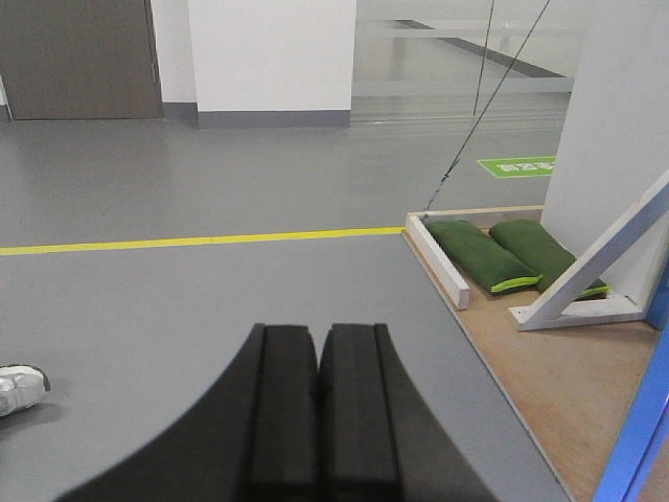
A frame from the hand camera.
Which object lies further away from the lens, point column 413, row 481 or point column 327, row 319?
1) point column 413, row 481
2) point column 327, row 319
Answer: 2) point column 327, row 319
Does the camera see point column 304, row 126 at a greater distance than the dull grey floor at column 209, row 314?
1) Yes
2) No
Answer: 1) Yes
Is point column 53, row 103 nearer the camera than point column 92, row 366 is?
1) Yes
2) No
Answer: 2) No
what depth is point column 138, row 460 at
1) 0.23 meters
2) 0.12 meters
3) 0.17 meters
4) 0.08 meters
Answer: 4) 0.08 meters
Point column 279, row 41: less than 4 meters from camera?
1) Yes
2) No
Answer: 1) Yes
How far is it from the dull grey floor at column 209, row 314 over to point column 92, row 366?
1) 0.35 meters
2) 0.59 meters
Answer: 1) 0.35 meters
